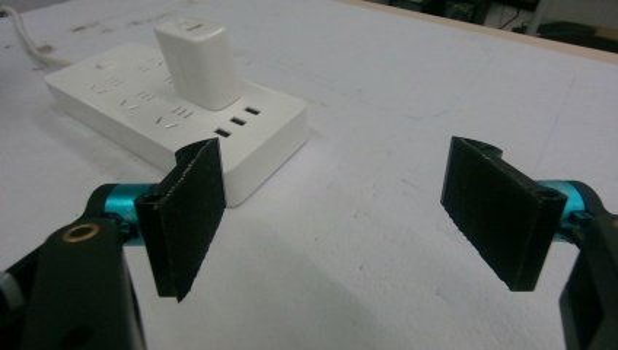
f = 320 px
- depth to the power strip at column 175, row 110: 21.9 cm.
- farther item, the spot at pixel column 96, row 204 vs the spot at pixel column 171, row 26: The spot at pixel column 171, row 26.
